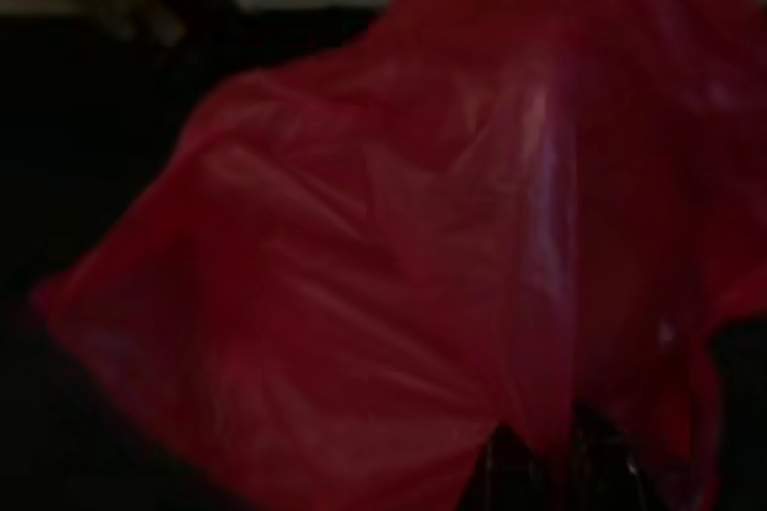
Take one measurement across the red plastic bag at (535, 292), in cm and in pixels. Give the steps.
Real span ≈ 12.7 cm
Edges: (282, 67), (714, 451)
Span in pixels = √((714 - 282)² + (451 - 67)²) = 578 px
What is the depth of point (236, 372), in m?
0.15
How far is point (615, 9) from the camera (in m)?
0.13
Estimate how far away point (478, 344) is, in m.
0.11
